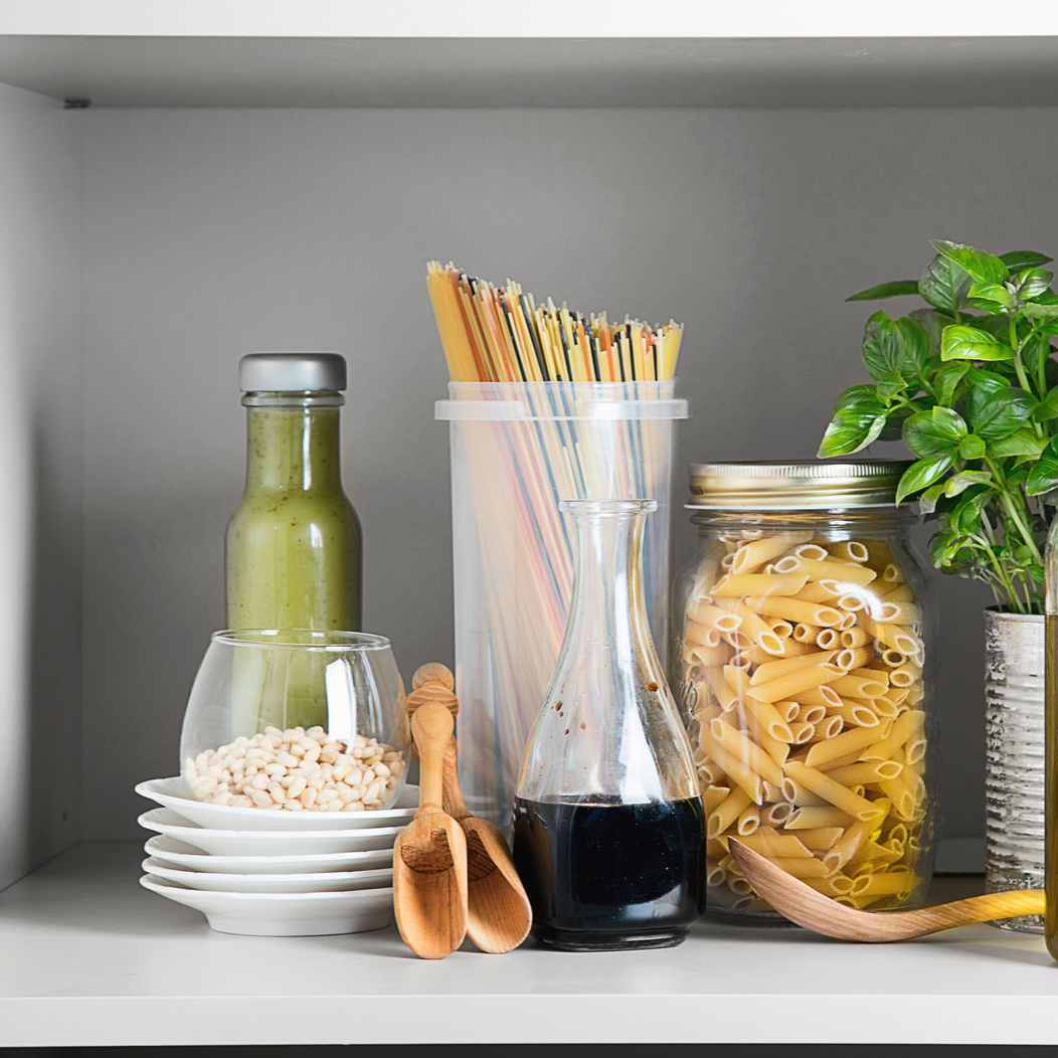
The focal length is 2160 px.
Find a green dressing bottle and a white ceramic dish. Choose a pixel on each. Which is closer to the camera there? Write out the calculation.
Green dressing bottle: at (291, 531), depth ≈ 90.9 cm
White ceramic dish: at (268, 816), depth ≈ 82.1 cm
Depths: 82.1 < 90.9
Closer to the camera: white ceramic dish
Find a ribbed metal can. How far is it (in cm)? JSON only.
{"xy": [1014, 758], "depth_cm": 85.5}
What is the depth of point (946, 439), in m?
0.824
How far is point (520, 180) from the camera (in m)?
1.028
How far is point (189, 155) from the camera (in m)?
1.025
